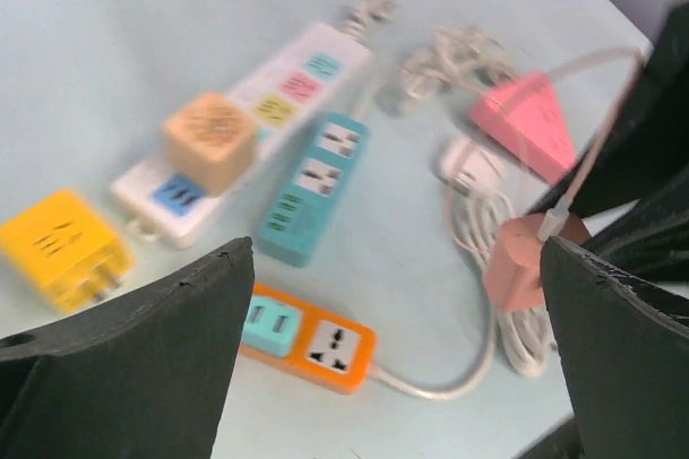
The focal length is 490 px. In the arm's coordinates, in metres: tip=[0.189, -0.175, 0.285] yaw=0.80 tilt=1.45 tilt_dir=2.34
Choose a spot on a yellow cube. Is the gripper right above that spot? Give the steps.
Yellow cube: pixel (57, 241)
Spot straight below the gripper: (318, 407)
Offset right in the picture ≈ -0.197 m
Offset up in the picture ≈ 0.091 m
Picture right, in the arm's axes = (cos(yaw), sin(yaw)) = (cos(0.80), sin(0.80)) = (0.697, 0.717)
Picture up, in the arm's axes = (-sin(yaw), cos(yaw)) = (-0.717, 0.697)
Move = offset right · picture right + offset up · picture up = -0.197 · (0.697, 0.717) + 0.091 · (-0.717, 0.697) = (-0.203, -0.078) m
Goal = tip + move = (0.189, -0.175) + (-0.203, -0.078) = (-0.014, -0.253) m
Length of the move = √((-0.203)² + (-0.078)²) = 0.217 m
Lined up (within 0.02 m)? 0.217 ≥ 0.02, so no
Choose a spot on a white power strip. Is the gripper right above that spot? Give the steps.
White power strip: pixel (303, 77)
Spot straight below the gripper: (318, 407)
Offset right in the picture ≈ -0.048 m
Offset up in the picture ≈ 0.318 m
Picture right, in the arm's axes = (cos(yaw), sin(yaw)) = (cos(0.80), sin(0.80)) = (0.697, 0.717)
Picture up, in the arm's axes = (-sin(yaw), cos(yaw)) = (-0.717, 0.697)
Move = offset right · picture right + offset up · picture up = -0.048 · (0.697, 0.717) + 0.318 · (-0.717, 0.697) = (-0.261, 0.187) m
Goal = tip + move = (0.189, -0.175) + (-0.261, 0.187) = (-0.072, 0.012) m
Length of the move = √((-0.261)² + 0.187²) = 0.321 m
Lined up (within 0.02 m)? 0.321 ≥ 0.02, so no
